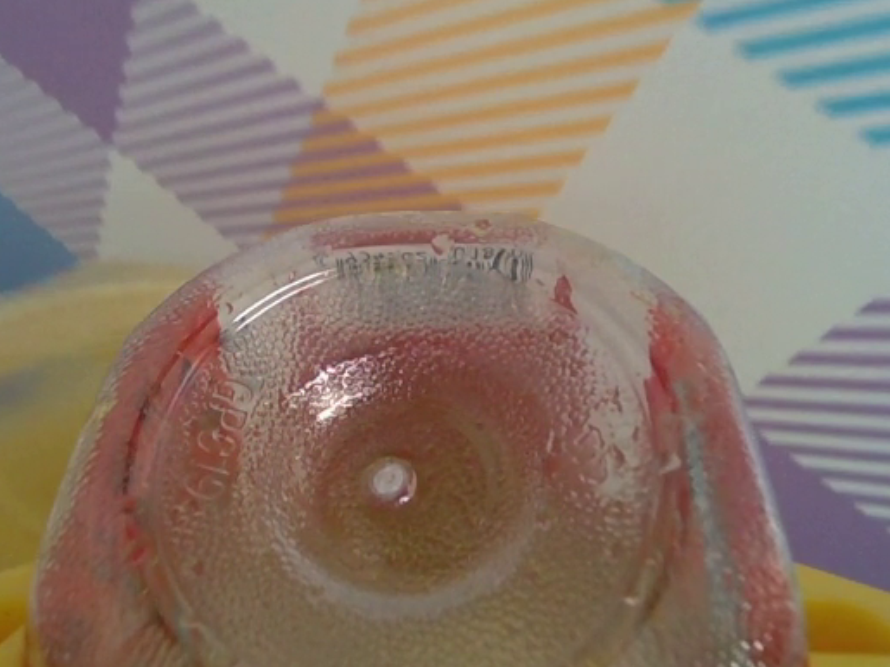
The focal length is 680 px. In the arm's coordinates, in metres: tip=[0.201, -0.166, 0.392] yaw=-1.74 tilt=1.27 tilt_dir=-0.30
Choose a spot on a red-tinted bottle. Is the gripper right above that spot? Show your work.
Red-tinted bottle: pixel (400, 481)
Spot straight below the gripper: (402, 565)
Error right in the picture ≈ -0.008 m
Error up in the picture ≈ 0.001 m
Picture right, in the arm's axes = (cos(yaw), sin(yaw)) = (cos(-1.74), sin(-1.74)) = (-0.168, -0.986)
Picture up, in the arm's axes = (-sin(yaw), cos(yaw)) = (0.986, -0.168)
Move = error right × picture right + error up × picture up = -0.008 × (-0.168, -0.986) + 0.001 × (0.986, -0.168) = (0.002, 0.008) m
Goal = tip + move = (0.201, -0.166) + (0.002, 0.008) = (0.203, -0.158) m
Distance to move = √(0.002² + 0.008²) = 0.008 m
Lined up (within 0.02 m)? 0.008 < 0.02, so yes
